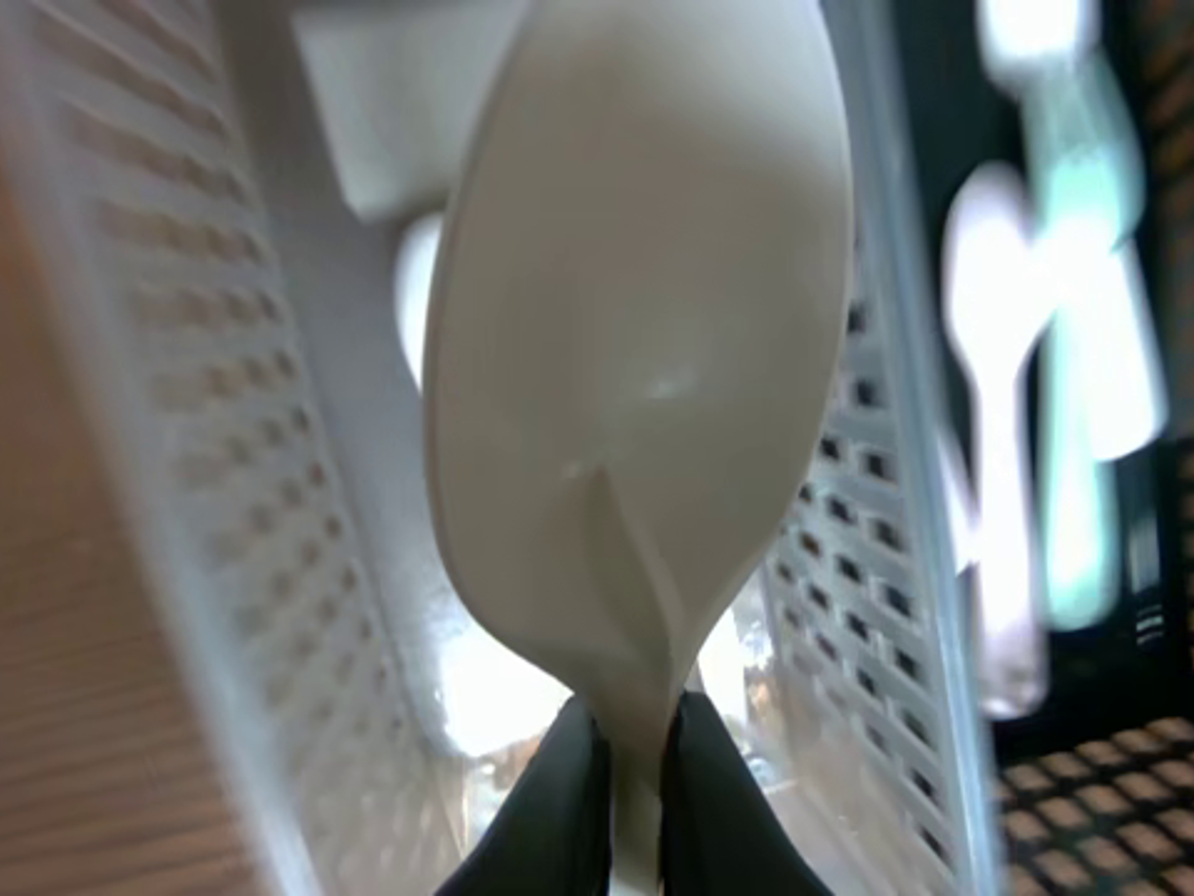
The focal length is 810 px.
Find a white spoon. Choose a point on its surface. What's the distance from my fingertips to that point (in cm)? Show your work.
Where the fingertips would meet: at (616, 736), depth ≈ 9.5 cm
White spoon: at (998, 299), depth ≈ 22.0 cm
Forward = object depth − fingertip depth = 22.0 − 9.5 = 12.5 cm
Right of the fingertips ≈ 10.3 cm
Down from the fingertips ≈ -7.5 cm
Distance = √(forward² + right² + down²) = √(12.5² + 10.3² + (-7.5)²) = 17.8 cm
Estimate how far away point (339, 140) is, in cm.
19.4
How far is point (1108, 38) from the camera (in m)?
0.209
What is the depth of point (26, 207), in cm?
18.7
